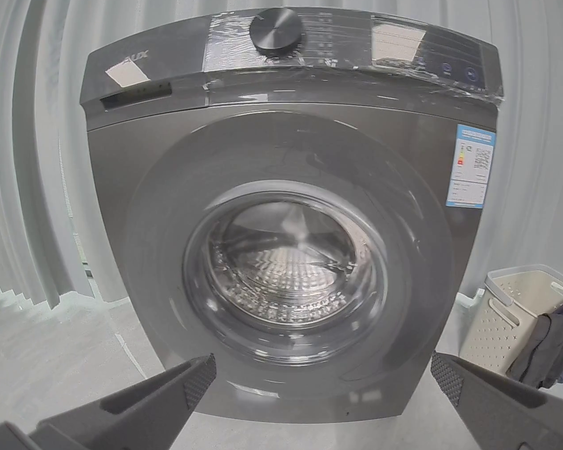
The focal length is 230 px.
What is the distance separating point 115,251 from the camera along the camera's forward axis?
1.155ft

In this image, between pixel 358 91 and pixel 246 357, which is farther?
pixel 246 357

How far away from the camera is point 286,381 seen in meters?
0.369

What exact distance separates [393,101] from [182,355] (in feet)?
1.673

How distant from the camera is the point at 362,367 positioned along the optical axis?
331mm

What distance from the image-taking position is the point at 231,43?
8.94 inches

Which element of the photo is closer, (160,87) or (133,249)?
(160,87)

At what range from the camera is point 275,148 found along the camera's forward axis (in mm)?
244

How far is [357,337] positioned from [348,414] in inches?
12.50

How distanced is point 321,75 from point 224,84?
0.108m

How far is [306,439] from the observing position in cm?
45.5

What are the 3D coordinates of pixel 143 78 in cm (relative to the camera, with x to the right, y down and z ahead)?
(-17.7, -18.2, 24.4)

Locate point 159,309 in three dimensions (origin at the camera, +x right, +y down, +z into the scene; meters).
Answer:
(-0.202, 0.133, 0.346)

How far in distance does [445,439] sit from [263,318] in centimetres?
60.4

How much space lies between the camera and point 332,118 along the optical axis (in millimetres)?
246

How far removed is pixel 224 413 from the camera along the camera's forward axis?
50.2 cm

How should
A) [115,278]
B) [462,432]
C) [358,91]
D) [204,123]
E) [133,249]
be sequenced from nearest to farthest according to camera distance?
[358,91]
[204,123]
[133,249]
[462,432]
[115,278]
